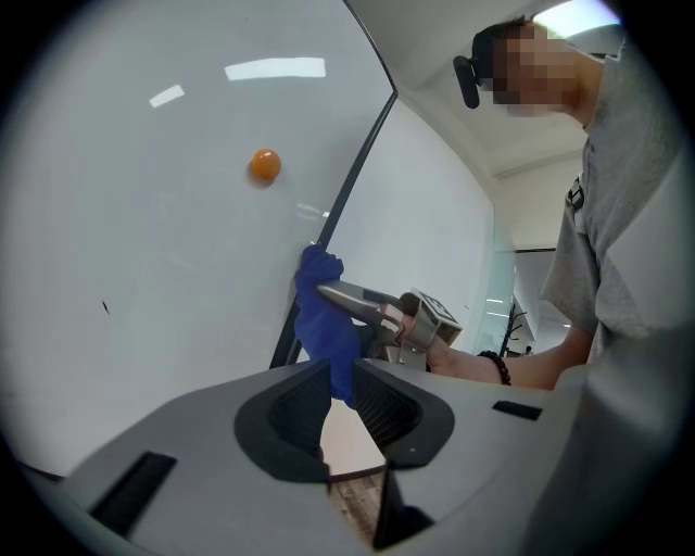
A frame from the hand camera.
Q1. What distance is pixel (308, 207) from the camera at?
A1. Somewhere near 19cm.

Q2. depth of pixel (335, 127)
A2. Close to 19cm.

Q3. Guess how far pixel (337, 152) is from the lens.
A3. I'd estimate 20cm.

Q4. Given pixel (196, 285) and pixel (438, 244), return the one farther from the camera.
A4. Pixel (438, 244), I'd say.

Q5. Of pixel (466, 303) and pixel (498, 261), which sits deeper in the scene?
A5. My answer is pixel (498, 261).

